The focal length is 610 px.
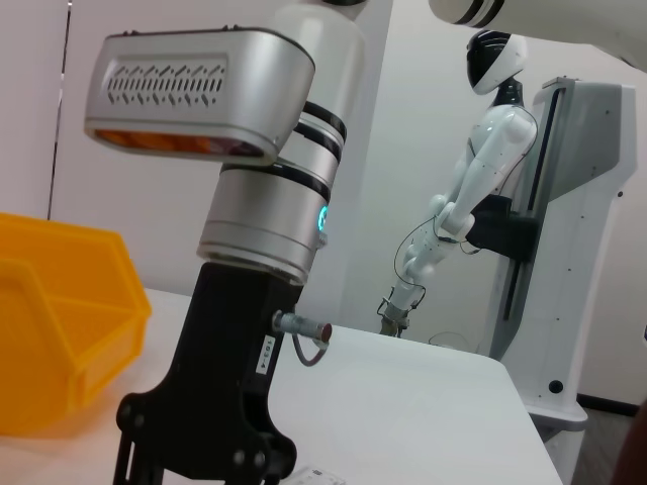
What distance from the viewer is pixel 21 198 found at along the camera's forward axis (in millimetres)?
760

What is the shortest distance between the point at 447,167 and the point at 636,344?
1163 mm

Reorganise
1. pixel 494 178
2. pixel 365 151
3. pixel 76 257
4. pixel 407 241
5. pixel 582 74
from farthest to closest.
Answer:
1. pixel 582 74
2. pixel 407 241
3. pixel 494 178
4. pixel 365 151
5. pixel 76 257

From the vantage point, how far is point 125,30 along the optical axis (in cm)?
78.4

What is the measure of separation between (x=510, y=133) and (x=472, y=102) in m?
0.938

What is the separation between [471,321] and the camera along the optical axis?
108.93 inches

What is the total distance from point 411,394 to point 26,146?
0.537m

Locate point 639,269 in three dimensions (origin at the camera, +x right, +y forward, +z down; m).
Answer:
(1.420, 2.740, 0.107)

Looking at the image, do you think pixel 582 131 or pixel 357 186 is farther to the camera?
pixel 582 131

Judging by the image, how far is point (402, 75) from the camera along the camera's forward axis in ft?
8.967

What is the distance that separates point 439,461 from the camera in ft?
1.543

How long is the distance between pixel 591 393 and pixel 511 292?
3.761 ft

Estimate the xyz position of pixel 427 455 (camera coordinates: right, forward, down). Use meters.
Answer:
(0.085, 0.476, 0.162)

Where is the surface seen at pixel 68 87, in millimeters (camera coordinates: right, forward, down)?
(-319, 799, -203)

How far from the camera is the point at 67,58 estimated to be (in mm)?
793

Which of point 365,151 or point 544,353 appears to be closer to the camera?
point 365,151

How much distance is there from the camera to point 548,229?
6.362 ft

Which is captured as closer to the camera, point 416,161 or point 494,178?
point 494,178

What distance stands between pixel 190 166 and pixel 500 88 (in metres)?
1.480

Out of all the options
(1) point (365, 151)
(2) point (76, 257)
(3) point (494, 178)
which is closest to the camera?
(2) point (76, 257)

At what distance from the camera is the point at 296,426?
487 millimetres

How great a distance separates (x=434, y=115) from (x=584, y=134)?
0.947 metres

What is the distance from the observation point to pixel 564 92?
188.4cm
